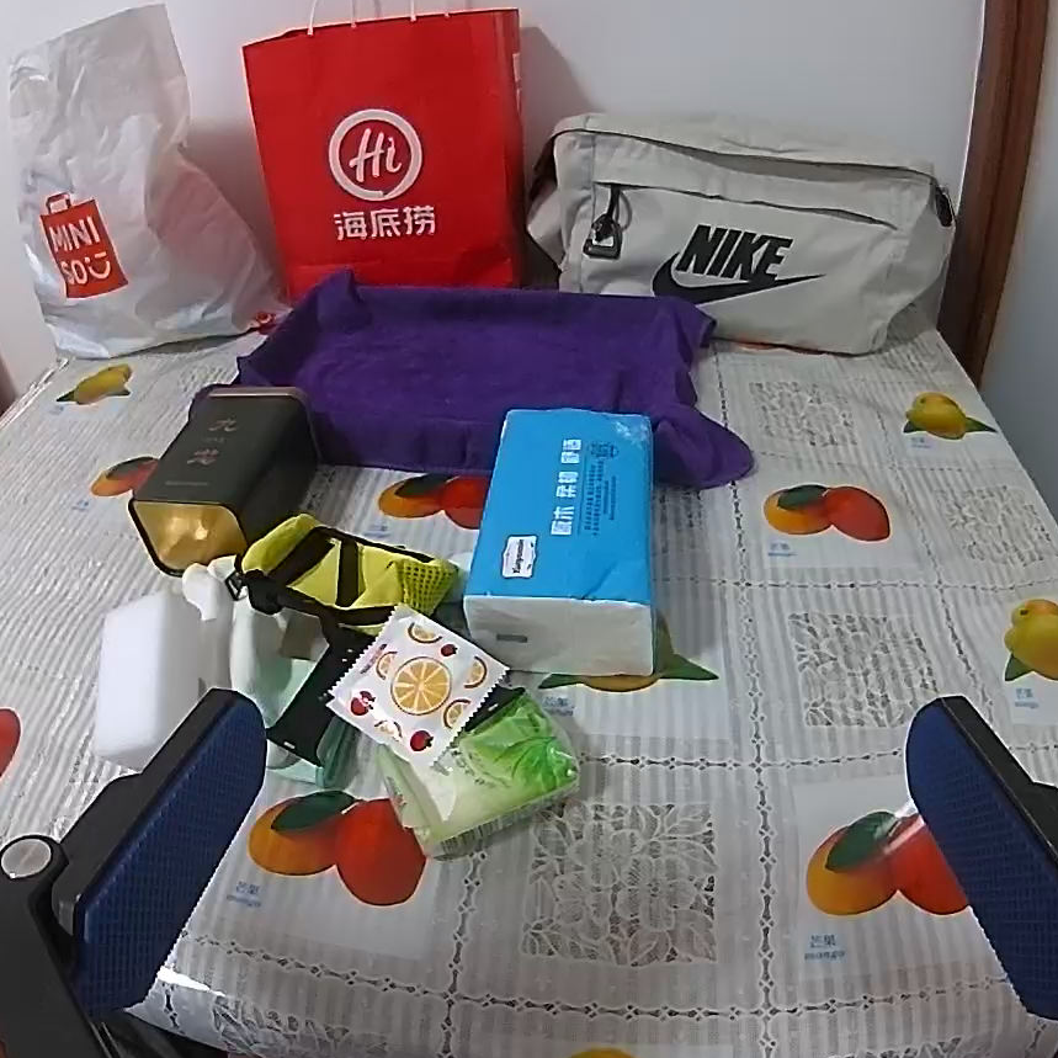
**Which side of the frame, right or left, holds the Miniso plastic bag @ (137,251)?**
Left

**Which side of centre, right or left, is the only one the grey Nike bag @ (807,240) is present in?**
Right

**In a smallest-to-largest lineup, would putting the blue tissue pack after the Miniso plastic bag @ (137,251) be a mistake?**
Yes

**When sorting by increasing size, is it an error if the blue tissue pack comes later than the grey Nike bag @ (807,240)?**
Yes

